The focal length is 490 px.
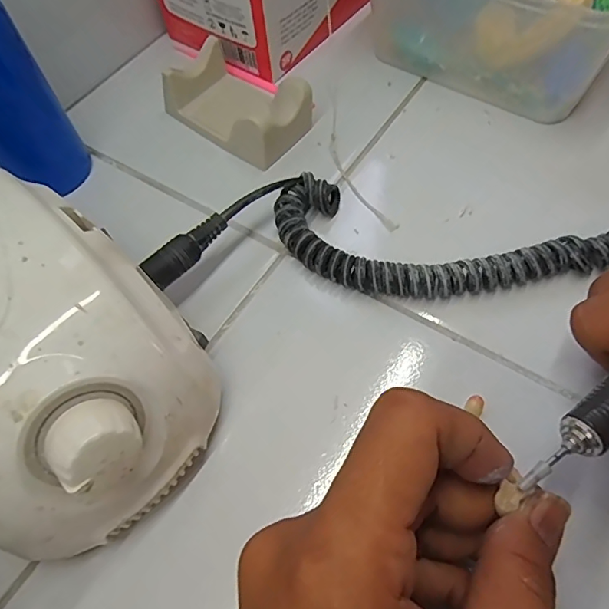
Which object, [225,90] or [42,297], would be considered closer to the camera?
[42,297]

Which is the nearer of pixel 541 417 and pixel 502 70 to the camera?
pixel 541 417

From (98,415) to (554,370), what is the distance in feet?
0.62

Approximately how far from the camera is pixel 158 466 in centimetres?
18.5

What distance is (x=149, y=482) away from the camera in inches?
7.23

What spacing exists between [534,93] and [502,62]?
27mm

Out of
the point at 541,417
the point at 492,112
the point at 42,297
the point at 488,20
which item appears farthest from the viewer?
the point at 492,112

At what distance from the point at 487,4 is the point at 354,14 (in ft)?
0.31

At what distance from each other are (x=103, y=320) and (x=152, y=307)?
0.02 m

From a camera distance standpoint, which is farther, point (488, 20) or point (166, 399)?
point (488, 20)

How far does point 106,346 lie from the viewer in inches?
6.60

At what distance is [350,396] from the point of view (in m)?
0.22

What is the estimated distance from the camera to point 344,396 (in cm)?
22.3

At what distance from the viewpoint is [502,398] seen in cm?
21.6

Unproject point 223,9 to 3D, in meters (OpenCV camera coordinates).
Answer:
(-0.050, -0.183, 0.305)

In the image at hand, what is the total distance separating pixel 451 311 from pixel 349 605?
0.509 ft

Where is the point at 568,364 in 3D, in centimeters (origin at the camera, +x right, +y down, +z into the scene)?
(12.0, 2.7, 22.2)

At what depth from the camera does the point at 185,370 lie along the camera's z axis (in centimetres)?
19.0

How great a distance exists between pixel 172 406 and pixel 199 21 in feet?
0.88

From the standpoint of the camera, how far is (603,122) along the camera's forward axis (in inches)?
11.76

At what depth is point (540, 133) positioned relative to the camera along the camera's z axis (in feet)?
0.98

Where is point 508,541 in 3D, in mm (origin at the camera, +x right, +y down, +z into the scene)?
(62, 72, 149)

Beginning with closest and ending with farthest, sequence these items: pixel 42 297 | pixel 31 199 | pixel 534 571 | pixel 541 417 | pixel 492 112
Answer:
1. pixel 534 571
2. pixel 42 297
3. pixel 31 199
4. pixel 541 417
5. pixel 492 112
